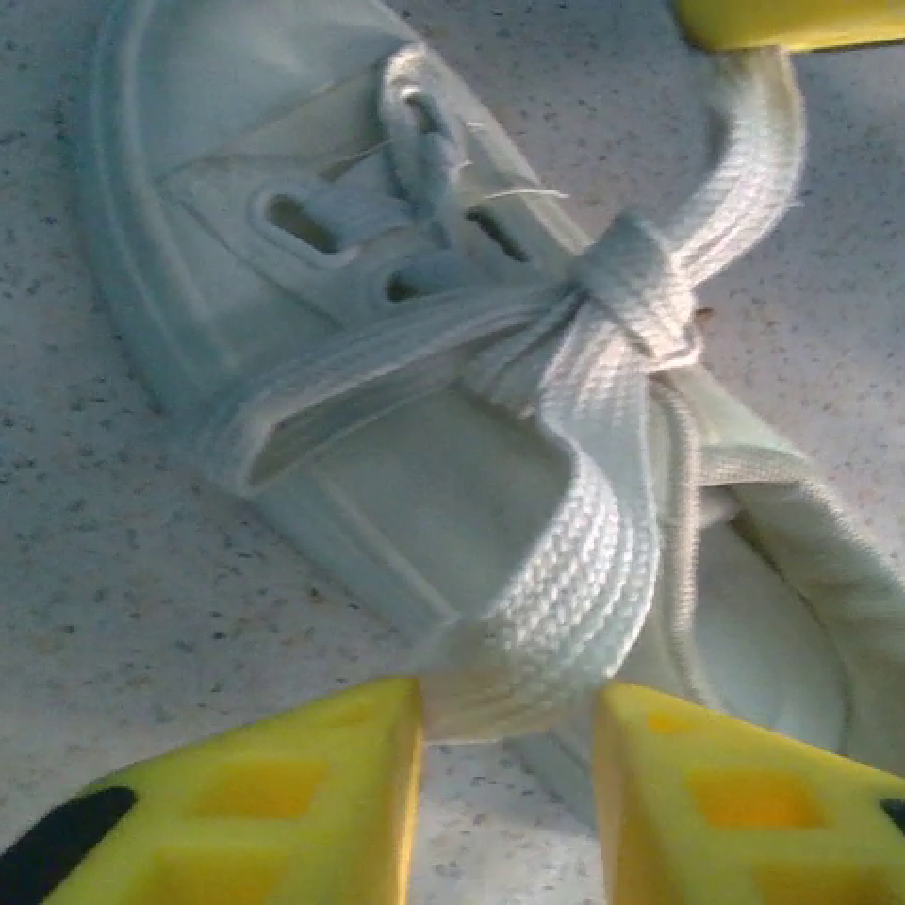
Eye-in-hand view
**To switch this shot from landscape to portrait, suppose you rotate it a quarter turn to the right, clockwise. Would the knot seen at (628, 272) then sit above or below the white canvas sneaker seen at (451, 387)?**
Below.

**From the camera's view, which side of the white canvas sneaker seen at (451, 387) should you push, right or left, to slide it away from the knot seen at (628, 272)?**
Right.

